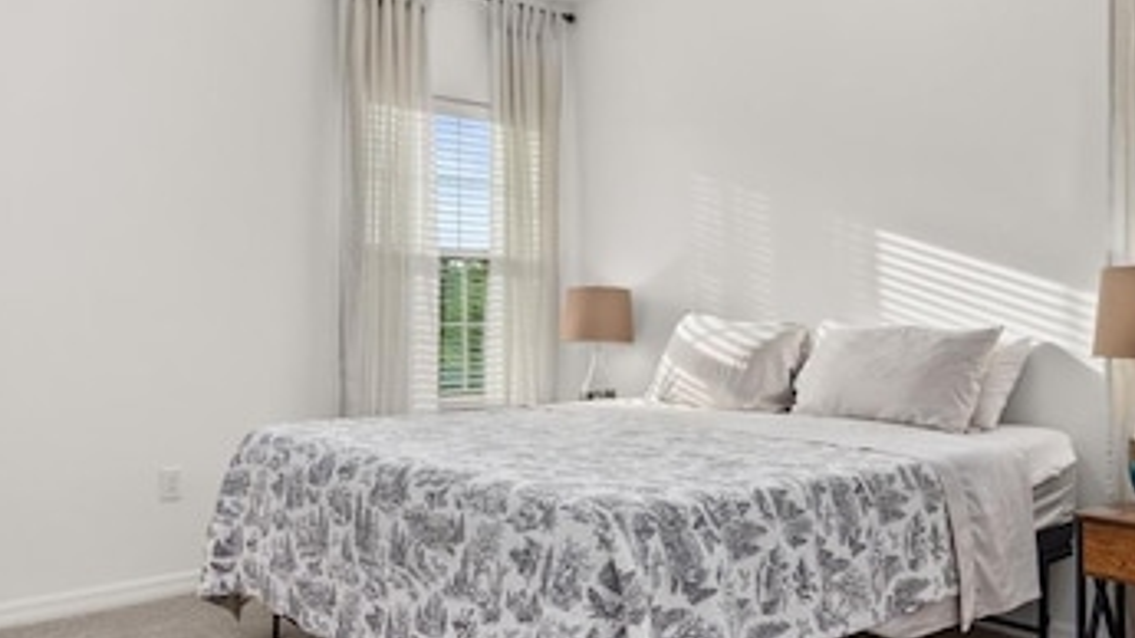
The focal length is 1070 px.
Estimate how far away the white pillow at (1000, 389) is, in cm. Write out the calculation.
Endpoints: (1021, 336), (975, 430)
True span ~ 35.0 cm
Span in pixels = sqrt((1021 - 975)**2 + (430 - 336)**2) = 105 px
Distance = focal length * true span / span in pixels = 1070 * 35.0 / 105 = 356.7 cm
